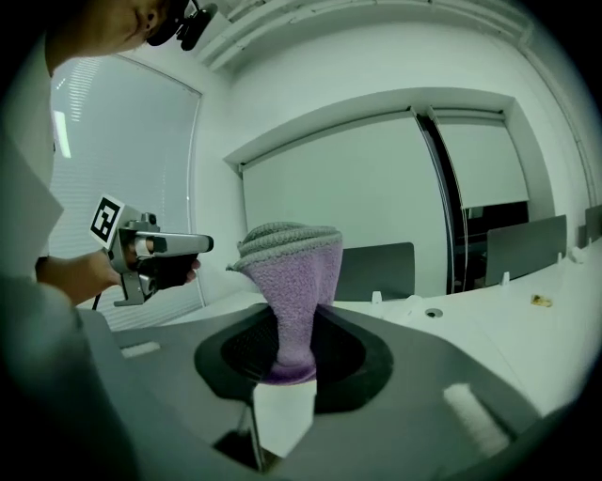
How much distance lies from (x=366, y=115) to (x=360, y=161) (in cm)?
35.7

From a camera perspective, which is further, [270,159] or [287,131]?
[270,159]

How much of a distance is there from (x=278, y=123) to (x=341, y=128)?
42.1 centimetres

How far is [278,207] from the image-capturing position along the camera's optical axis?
1.026 meters

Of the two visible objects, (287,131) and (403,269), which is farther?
(287,131)

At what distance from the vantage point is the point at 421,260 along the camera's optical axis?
621 millimetres

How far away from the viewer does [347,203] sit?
80.3 cm

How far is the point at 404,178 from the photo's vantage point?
64.6 cm

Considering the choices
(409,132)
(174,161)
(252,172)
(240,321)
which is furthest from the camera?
(252,172)

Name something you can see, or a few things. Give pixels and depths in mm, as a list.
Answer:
- bunched purple cloth (289, 273): 85 mm

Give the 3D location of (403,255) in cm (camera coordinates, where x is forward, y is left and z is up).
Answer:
(49.9, -42.1, -6.9)

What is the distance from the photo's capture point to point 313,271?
0.293 feet

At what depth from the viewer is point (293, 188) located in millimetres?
965

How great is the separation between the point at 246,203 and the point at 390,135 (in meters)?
1.165

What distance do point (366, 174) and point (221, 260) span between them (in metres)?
1.135

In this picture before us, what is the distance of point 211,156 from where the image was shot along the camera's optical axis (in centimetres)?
95.8

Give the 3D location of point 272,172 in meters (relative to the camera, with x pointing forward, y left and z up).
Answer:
(1.041, 0.205, 0.511)

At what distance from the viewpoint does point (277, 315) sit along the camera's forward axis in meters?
0.087
